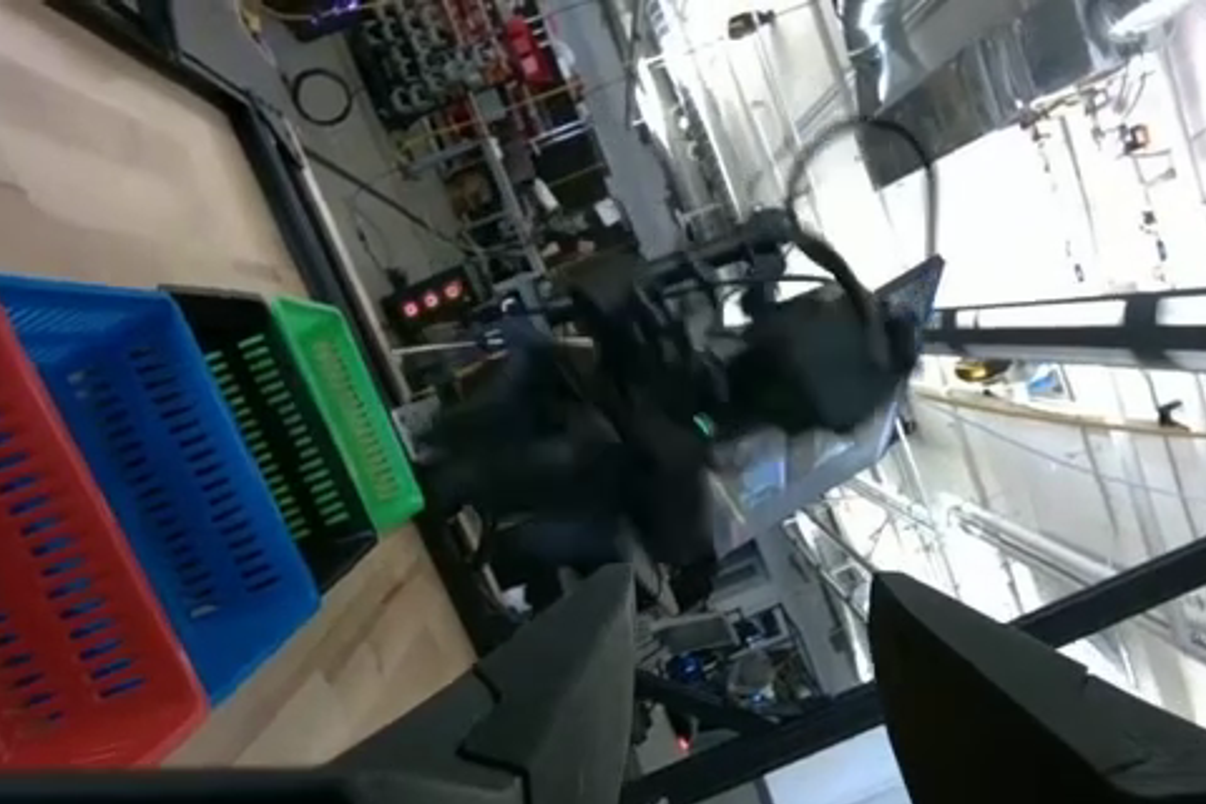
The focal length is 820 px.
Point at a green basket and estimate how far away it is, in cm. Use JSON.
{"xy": [403, 498], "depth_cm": 63.2}
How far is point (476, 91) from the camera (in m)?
4.151
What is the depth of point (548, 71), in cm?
424.2
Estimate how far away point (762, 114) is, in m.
4.524
